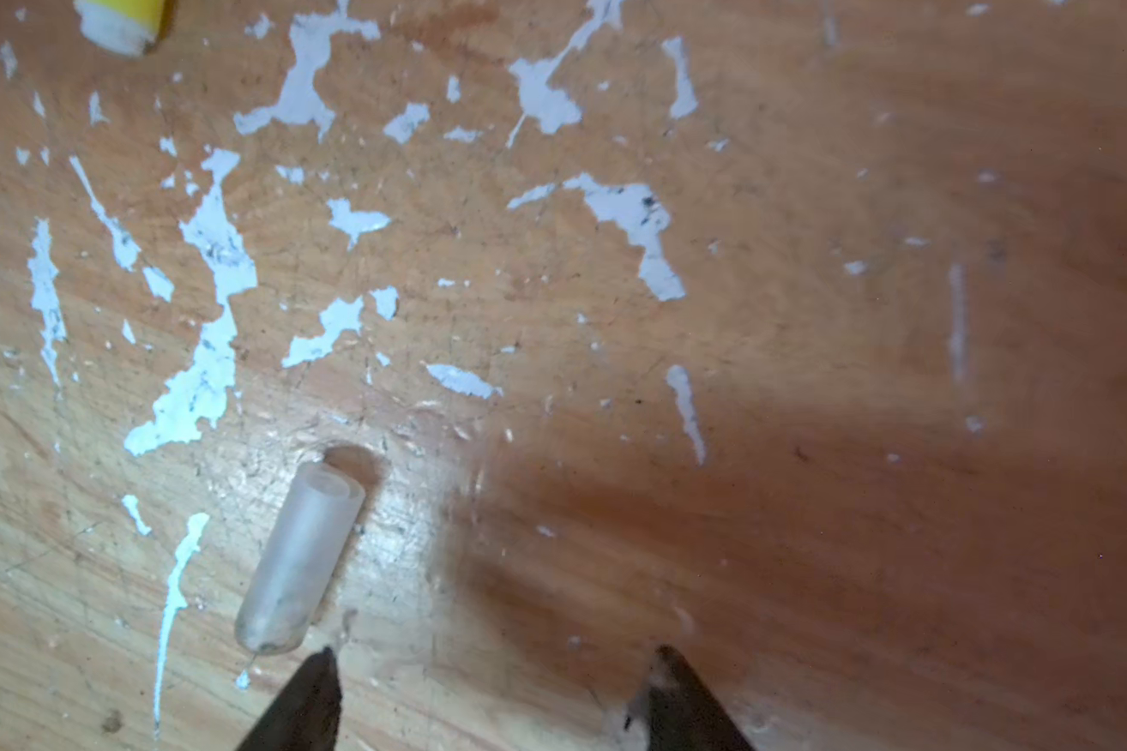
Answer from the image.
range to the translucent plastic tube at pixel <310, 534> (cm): 12
